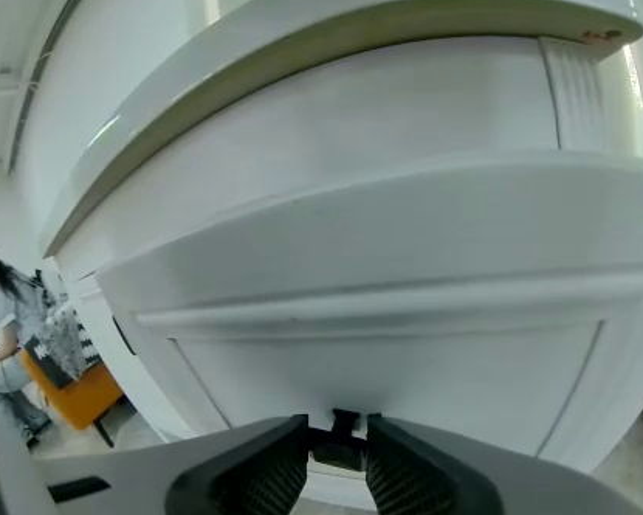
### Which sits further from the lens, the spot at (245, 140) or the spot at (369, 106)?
spot at (245, 140)

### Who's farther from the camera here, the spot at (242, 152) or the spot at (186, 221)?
spot at (186, 221)

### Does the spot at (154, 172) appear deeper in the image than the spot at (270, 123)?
Yes

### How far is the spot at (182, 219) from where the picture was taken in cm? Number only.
23.8

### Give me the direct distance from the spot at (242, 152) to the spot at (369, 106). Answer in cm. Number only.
10.8

